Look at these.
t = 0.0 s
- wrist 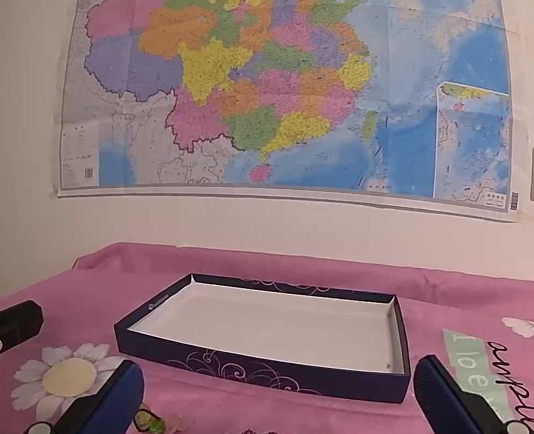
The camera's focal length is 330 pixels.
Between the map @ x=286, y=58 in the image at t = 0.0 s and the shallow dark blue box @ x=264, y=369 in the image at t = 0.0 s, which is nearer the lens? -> The shallow dark blue box.
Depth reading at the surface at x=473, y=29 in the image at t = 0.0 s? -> 41.1 cm.
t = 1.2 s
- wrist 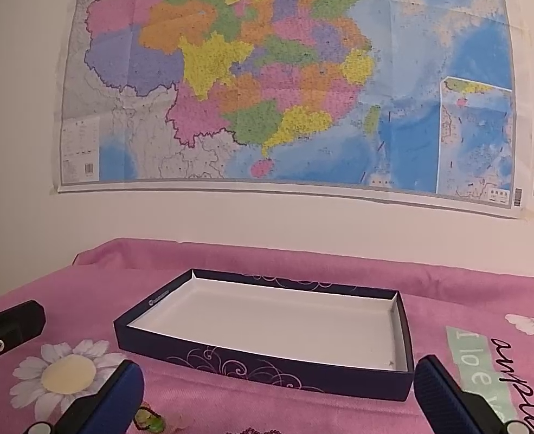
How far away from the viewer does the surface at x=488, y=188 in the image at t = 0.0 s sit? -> 44.4 cm.
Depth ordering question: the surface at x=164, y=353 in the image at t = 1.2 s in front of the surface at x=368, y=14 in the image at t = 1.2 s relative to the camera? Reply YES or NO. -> YES.
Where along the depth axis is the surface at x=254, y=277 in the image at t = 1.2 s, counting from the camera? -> 45.7 cm.
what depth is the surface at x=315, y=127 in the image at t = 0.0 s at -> 50.9 cm.
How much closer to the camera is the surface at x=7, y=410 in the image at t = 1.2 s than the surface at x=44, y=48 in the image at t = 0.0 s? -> 46.9 cm.
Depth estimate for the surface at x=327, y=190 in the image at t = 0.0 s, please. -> 51.9 cm.
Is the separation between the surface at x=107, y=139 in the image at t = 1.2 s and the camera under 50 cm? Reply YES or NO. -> NO.
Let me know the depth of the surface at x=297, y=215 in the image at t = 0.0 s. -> 53.9 cm.
